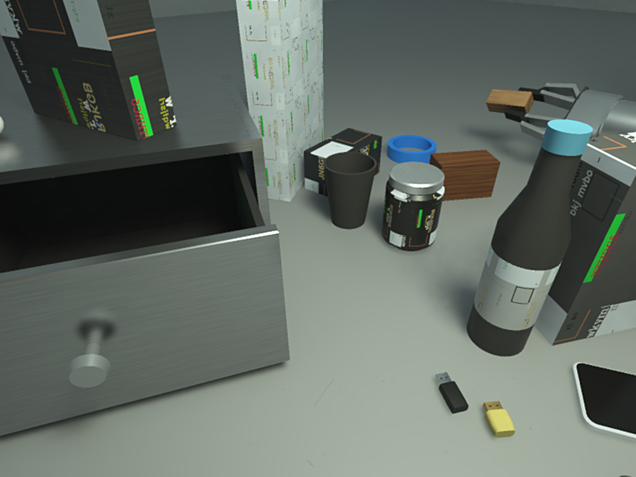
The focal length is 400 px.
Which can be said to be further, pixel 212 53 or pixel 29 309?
pixel 212 53

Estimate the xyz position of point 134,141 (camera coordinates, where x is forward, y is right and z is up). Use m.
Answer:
(0.420, -0.191, 0.101)

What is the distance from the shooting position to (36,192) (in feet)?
1.680

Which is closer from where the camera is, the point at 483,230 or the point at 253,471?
the point at 253,471

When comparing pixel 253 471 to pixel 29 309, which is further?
pixel 253 471

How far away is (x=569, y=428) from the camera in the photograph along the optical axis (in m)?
0.350

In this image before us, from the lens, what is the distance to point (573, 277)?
14.96 inches

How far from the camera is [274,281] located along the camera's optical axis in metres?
0.333

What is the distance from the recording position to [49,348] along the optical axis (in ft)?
0.999

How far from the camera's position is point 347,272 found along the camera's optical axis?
0.524 metres

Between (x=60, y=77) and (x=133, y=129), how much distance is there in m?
0.108

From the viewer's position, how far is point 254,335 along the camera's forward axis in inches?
14.26

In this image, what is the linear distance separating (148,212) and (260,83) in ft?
0.793

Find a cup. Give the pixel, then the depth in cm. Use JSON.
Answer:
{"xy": [349, 187], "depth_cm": 55.2}

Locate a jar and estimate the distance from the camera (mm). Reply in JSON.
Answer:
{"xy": [413, 205], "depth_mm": 509}

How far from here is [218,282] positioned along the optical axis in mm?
317

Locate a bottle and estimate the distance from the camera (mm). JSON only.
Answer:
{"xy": [528, 245], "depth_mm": 335}

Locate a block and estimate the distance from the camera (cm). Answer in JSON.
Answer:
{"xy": [509, 101], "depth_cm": 72.3}

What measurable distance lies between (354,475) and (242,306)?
0.162 meters

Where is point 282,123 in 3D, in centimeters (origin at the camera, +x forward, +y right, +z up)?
(59.4, -5.2, 16.9)

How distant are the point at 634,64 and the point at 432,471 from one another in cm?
165.6
